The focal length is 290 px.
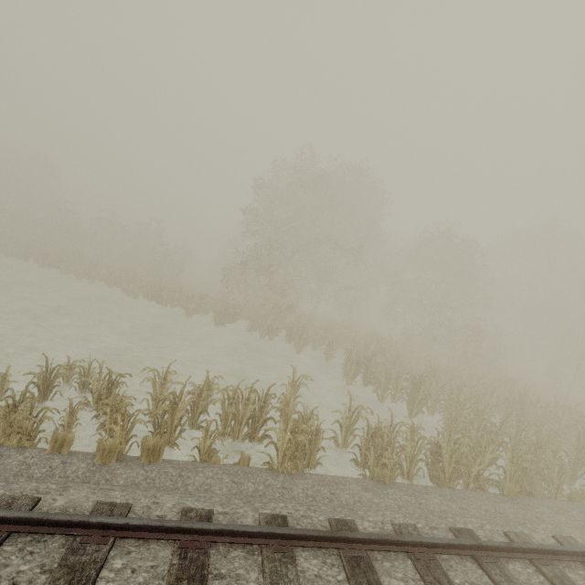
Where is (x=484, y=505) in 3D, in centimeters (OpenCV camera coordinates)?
(444, 491, 675)

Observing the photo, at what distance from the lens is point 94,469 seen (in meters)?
5.14

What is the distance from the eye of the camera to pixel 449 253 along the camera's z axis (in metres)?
25.6

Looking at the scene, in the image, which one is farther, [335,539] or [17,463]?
[17,463]

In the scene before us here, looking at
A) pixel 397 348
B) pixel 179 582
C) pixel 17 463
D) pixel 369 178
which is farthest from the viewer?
pixel 369 178

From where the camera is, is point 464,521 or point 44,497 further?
point 464,521

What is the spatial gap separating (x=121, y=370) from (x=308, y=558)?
9728mm

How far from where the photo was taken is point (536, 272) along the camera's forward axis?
31109 millimetres

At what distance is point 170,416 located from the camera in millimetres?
6926

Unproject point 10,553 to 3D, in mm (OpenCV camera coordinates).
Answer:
(-3348, 3098, 3473)

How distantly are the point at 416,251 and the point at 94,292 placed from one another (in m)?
27.0

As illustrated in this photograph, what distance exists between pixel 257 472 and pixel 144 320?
15296 millimetres

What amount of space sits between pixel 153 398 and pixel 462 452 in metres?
8.93

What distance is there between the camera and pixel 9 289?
19156 mm

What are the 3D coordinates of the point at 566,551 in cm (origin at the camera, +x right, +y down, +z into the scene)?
(503, 476, 538)

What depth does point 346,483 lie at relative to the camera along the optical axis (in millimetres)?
6438

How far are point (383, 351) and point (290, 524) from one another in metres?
15.0

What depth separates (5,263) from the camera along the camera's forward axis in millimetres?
26547

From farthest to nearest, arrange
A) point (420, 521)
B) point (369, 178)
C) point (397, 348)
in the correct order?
point (369, 178) > point (397, 348) > point (420, 521)

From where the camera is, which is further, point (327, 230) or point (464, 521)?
point (327, 230)

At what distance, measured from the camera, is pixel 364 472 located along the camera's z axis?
289 inches

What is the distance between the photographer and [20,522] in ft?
12.2

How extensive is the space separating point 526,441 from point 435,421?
4332mm
